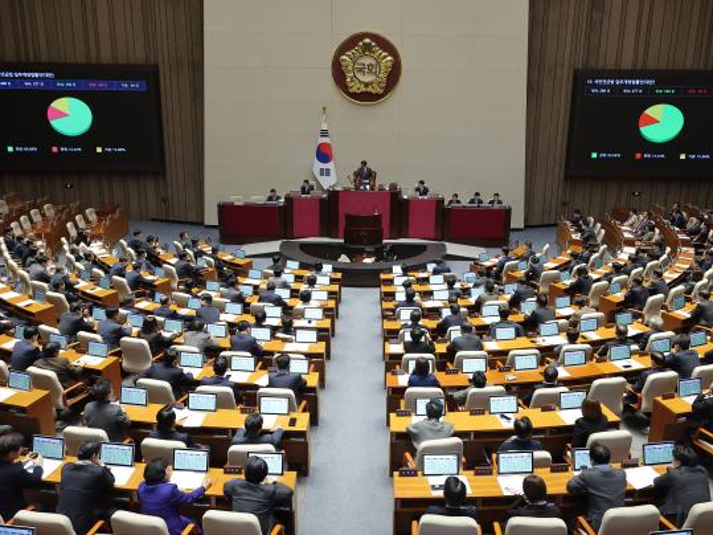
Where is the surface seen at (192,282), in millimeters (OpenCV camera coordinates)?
(-3406, 316, 13918)

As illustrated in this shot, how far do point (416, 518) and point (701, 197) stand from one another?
66.6 ft

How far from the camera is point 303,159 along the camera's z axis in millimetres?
21811

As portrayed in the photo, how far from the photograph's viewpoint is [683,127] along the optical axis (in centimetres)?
2120

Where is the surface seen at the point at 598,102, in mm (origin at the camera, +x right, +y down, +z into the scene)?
(7775, -5289, 21218)

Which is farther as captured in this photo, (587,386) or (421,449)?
(587,386)

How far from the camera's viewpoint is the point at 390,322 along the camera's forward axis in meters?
11.4

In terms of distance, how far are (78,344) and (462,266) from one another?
36.2 ft

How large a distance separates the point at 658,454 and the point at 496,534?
6.58 feet

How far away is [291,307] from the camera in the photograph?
41.1 ft

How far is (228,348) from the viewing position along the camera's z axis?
10094 mm

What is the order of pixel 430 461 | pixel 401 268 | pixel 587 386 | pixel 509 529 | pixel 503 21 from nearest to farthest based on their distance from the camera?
pixel 509 529, pixel 430 461, pixel 587 386, pixel 401 268, pixel 503 21

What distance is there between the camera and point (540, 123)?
22053mm

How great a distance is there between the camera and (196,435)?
7.56m

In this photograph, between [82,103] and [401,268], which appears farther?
[82,103]

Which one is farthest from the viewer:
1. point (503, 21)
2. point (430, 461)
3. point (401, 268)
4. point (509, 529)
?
point (503, 21)

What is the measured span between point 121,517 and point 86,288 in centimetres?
860

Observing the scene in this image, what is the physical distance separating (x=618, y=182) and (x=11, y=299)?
18819mm

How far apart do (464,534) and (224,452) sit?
336 cm

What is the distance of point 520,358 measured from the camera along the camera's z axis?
29.8ft

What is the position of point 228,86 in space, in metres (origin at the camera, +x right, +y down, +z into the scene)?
(-4.06, -5.71, 21.18)

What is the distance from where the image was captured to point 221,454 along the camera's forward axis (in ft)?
25.1

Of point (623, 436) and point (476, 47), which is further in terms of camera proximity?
point (476, 47)
